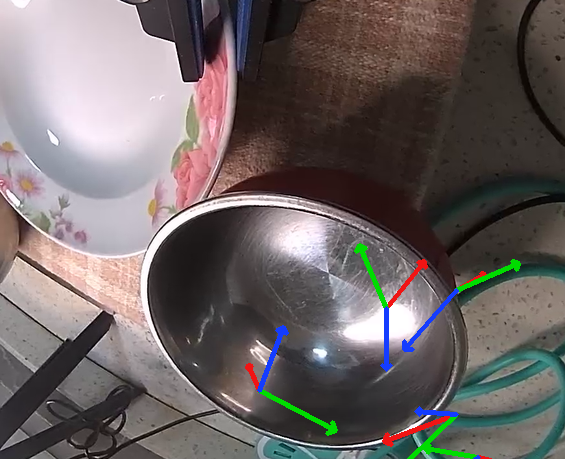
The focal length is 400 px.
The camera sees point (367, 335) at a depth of 5.9 in.
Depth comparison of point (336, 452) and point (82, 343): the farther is point (82, 343).
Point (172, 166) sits 5.8 in from the camera.
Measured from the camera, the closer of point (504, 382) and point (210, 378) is point (210, 378).
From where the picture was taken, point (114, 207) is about 6.6 in away.
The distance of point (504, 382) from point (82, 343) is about 11.7 in.
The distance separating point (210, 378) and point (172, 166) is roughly 3.4 in.
